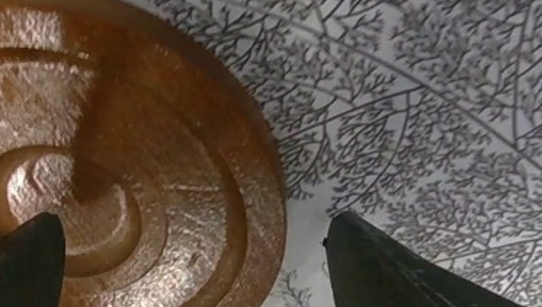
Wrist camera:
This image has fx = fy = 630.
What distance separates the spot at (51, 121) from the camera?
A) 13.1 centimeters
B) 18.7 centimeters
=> A) 13.1 centimeters
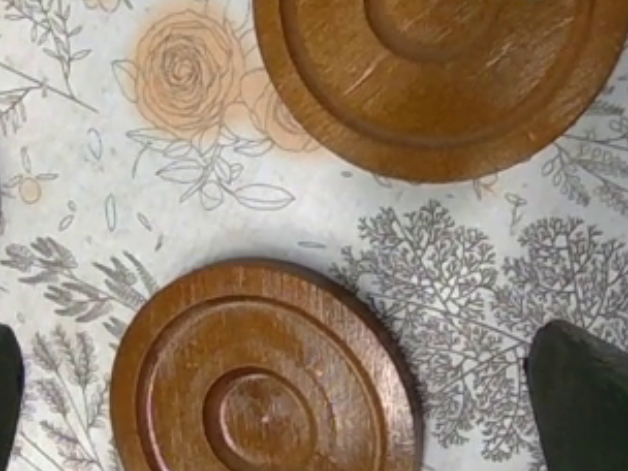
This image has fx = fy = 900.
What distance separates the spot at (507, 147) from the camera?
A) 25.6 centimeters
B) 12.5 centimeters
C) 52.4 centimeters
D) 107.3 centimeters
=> A) 25.6 centimeters
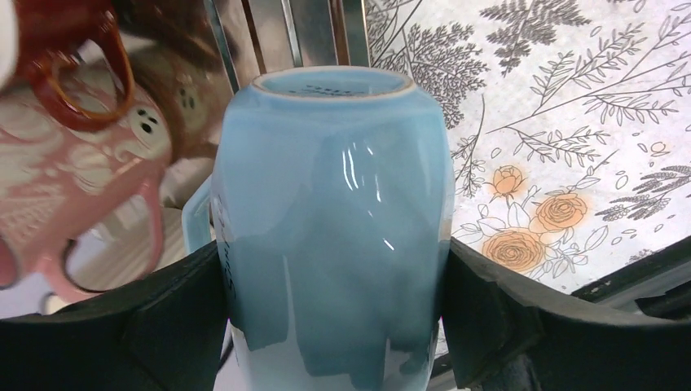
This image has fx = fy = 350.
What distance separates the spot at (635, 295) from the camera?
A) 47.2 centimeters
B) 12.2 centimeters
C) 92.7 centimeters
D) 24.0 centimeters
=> D) 24.0 centimeters
